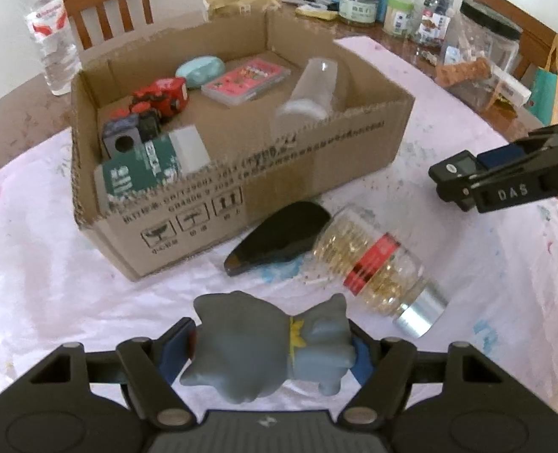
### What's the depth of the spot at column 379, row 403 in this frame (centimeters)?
6.1 centimeters

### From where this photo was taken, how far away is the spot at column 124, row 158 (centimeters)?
19.9 centimeters

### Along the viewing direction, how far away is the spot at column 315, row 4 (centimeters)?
51.1 centimeters

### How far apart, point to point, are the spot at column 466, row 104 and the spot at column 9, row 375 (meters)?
0.583 meters

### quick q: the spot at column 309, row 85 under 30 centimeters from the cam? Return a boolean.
true

